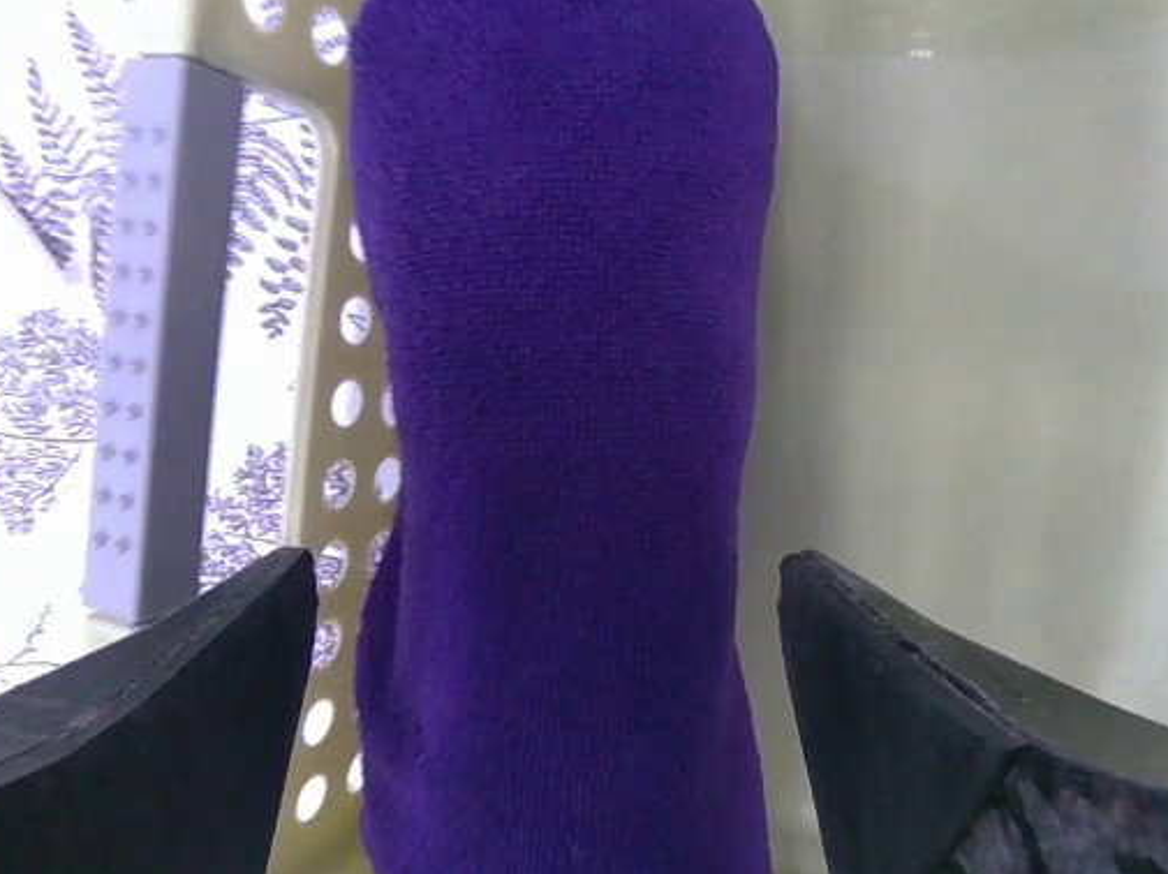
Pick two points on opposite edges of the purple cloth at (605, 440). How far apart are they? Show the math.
Actual size ≈ 5.0 cm
Opposite edges: (401, 440), (748, 440)
Size in pixels = 748 − 401 = 347 px
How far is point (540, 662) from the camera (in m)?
0.14
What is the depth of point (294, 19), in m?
0.15
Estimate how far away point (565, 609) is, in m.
0.14
